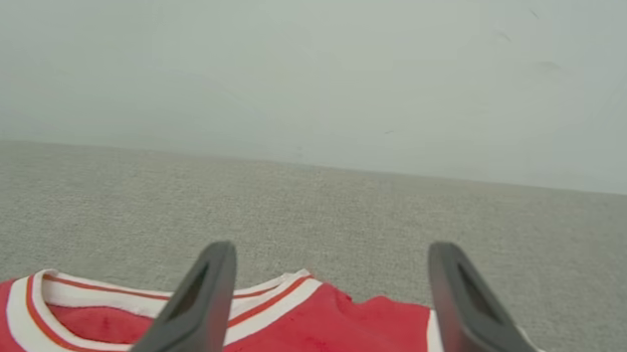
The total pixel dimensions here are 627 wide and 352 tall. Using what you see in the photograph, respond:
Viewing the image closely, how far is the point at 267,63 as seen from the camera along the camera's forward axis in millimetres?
578

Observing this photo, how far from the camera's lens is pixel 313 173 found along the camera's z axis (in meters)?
0.428

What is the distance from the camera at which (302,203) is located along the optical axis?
363 mm

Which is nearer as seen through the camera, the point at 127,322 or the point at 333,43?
the point at 127,322

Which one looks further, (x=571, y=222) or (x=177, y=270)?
(x=571, y=222)

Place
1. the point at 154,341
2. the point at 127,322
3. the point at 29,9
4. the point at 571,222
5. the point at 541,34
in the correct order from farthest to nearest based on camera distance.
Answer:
1. the point at 29,9
2. the point at 541,34
3. the point at 571,222
4. the point at 127,322
5. the point at 154,341

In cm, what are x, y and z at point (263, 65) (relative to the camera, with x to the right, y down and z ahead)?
(-5.8, -12.8, 58.0)

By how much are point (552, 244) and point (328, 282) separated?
6.39 inches

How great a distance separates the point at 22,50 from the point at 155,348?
2.195 feet

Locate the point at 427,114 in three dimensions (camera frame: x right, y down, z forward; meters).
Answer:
(0.132, -0.071, 0.569)

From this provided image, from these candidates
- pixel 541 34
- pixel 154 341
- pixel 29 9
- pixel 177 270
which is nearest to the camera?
pixel 154 341

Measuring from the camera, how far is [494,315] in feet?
0.275

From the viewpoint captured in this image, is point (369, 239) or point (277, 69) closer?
point (369, 239)

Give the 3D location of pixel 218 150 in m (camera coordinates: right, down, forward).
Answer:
(-0.122, -0.032, 0.635)

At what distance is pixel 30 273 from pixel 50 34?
17.01 inches

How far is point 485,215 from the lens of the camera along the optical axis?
14.04 inches

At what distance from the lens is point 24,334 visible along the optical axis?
220 millimetres

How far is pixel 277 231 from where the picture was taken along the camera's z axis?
12.80 inches

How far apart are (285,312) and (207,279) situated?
0.137 meters

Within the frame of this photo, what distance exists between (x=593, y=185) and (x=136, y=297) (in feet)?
1.735

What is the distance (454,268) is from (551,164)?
21.01 inches

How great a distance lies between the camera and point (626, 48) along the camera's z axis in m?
0.502

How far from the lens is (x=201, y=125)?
625 millimetres
